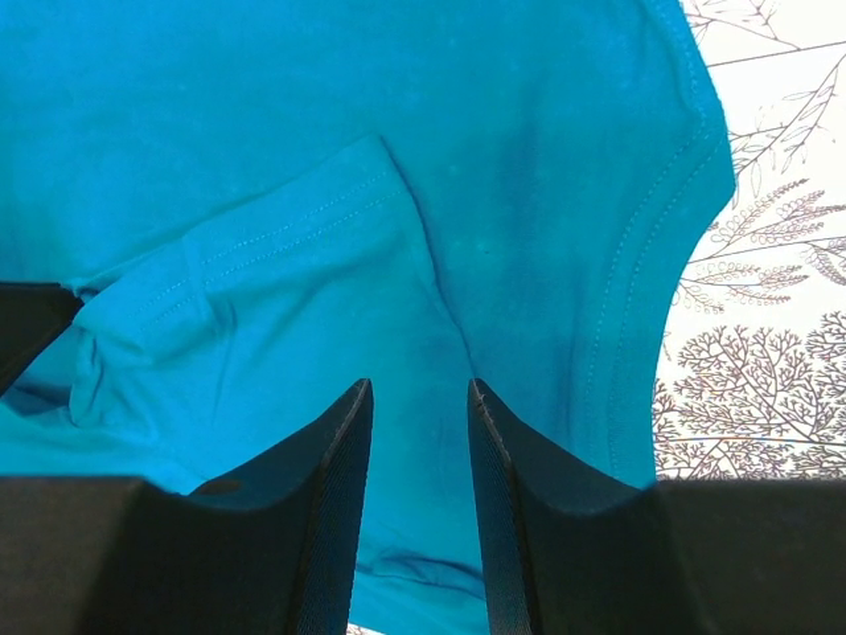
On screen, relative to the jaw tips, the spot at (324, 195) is higher.
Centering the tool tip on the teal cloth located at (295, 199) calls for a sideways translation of 4.4 cm to the left.
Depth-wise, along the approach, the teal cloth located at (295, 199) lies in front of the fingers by 6.8 cm.
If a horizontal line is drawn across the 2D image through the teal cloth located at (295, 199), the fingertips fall below it.
